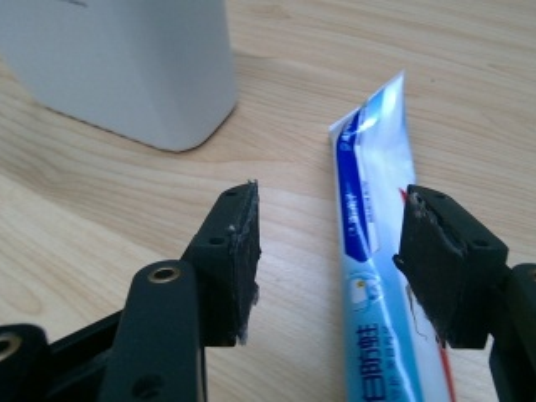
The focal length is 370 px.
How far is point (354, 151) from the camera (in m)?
0.18
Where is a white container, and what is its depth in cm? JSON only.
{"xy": [123, 62], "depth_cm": 17.3}
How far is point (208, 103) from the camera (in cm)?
21.6
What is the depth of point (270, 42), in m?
0.30
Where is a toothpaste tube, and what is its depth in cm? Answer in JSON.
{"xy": [396, 360], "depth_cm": 11.9}
